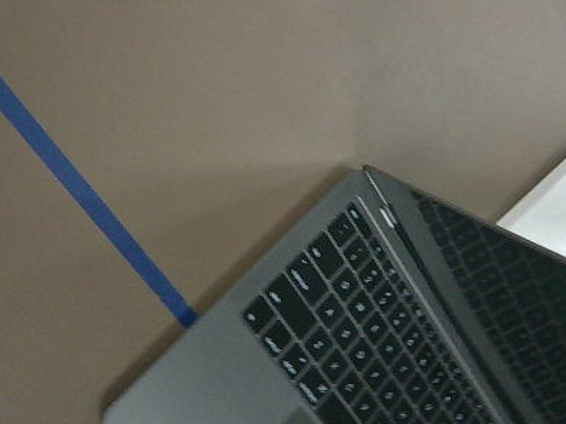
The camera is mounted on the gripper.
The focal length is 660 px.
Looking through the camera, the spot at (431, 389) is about 0.467 m away.
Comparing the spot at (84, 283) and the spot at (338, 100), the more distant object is the spot at (338, 100).
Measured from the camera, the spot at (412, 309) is 0.452 m away.
